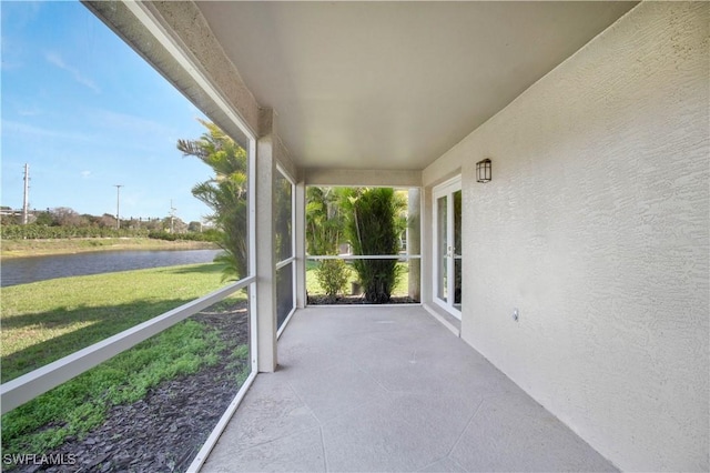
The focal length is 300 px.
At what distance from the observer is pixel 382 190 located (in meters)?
6.29

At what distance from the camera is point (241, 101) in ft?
8.11

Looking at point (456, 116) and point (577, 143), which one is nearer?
point (577, 143)

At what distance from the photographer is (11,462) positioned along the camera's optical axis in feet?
3.13

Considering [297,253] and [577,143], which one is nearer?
[577,143]

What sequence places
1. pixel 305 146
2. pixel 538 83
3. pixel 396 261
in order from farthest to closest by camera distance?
pixel 396 261, pixel 305 146, pixel 538 83

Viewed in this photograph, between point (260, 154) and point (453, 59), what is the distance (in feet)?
6.35

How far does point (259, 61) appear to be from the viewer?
2168mm

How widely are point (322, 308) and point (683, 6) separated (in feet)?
18.1

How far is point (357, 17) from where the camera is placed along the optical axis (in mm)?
1694

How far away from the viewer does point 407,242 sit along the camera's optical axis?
21.4 feet

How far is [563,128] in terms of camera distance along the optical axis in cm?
222

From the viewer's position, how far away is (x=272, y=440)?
6.71 ft

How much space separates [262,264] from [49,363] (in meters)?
2.04

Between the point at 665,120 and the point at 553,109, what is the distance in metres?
0.88

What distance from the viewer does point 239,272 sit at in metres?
2.78

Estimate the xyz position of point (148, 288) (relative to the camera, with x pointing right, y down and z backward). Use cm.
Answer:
(-105, 26, -152)

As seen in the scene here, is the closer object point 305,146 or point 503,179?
point 503,179

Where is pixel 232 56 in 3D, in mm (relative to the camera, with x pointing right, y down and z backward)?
(-865, -1272, -2105)

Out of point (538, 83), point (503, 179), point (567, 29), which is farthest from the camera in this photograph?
point (503, 179)

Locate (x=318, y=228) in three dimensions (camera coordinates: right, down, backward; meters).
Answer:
(-0.79, -0.18, -6.50)

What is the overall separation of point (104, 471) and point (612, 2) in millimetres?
3393

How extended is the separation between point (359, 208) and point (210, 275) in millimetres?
4356
